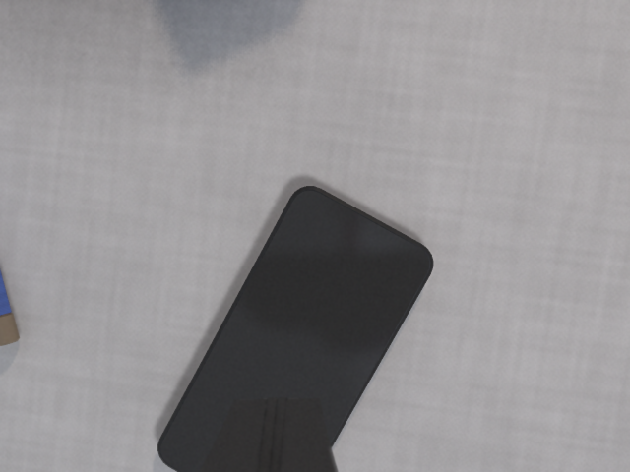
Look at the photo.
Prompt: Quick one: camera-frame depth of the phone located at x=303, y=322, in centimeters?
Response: Around 24.7 centimeters

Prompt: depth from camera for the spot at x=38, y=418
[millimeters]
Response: Around 265 millimeters

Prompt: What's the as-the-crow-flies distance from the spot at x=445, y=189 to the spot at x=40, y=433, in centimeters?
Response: Around 21.5 centimeters

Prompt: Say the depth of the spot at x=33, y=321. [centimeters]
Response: Around 26.3 centimeters

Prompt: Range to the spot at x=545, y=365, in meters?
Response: Around 0.249 meters

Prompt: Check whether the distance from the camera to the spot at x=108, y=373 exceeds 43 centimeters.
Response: No

